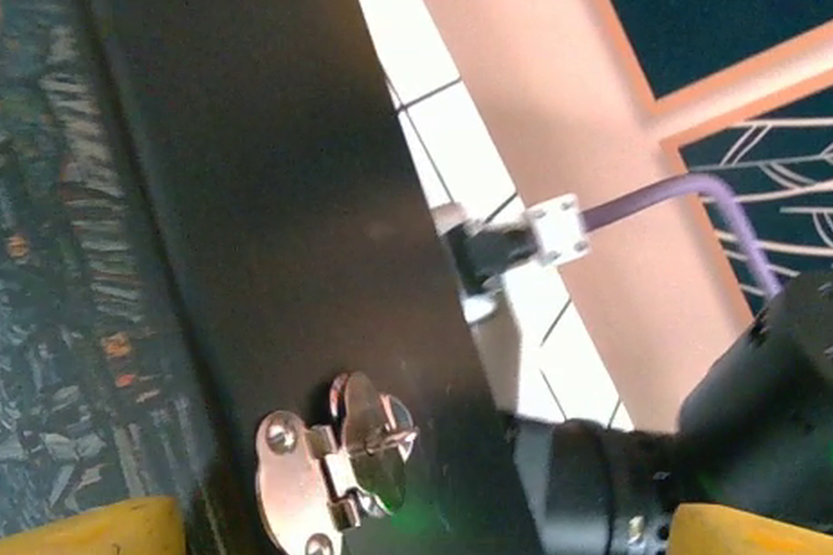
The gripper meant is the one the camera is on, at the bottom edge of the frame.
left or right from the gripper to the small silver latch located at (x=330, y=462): left
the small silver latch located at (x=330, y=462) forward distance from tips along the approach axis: 0.014 m
